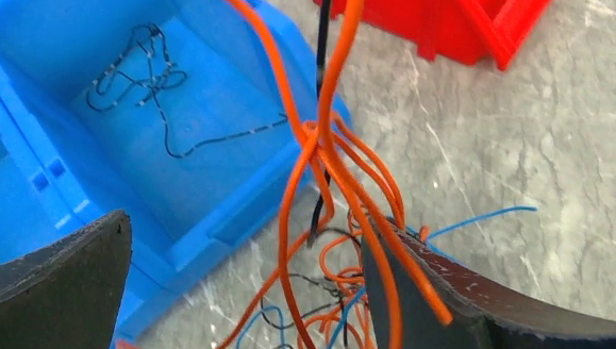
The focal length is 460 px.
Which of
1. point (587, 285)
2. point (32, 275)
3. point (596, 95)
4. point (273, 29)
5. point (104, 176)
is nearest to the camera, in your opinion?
point (32, 275)

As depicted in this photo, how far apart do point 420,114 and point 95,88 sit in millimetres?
280

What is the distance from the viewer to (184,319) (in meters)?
0.304

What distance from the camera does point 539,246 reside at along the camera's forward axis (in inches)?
11.33

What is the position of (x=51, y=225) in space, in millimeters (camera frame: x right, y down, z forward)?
(-205, 40, 348)

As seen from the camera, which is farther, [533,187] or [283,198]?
[533,187]

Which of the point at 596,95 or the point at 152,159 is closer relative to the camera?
the point at 596,95

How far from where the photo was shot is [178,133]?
362mm

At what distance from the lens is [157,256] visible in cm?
25.2

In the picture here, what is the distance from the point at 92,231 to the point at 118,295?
2.6 centimetres

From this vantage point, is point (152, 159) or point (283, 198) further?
point (152, 159)

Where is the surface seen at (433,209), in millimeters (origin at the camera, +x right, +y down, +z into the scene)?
(81, 22, 307)

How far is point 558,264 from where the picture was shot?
0.282 meters

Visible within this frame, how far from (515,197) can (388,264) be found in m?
0.216

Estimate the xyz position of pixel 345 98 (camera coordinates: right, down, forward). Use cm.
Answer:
(2.7, -5.8, 35.2)

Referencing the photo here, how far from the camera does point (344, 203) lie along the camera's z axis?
32.1 cm

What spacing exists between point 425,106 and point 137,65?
248 mm

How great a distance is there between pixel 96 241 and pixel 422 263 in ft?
0.259

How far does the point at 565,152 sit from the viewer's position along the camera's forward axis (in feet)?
1.012

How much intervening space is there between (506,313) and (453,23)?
272mm

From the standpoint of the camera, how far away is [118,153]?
1.188ft

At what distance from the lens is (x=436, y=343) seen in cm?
8.6

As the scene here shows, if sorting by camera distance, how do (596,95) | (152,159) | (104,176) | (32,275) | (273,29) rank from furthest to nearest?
(152,159) > (596,95) > (104,176) > (273,29) > (32,275)
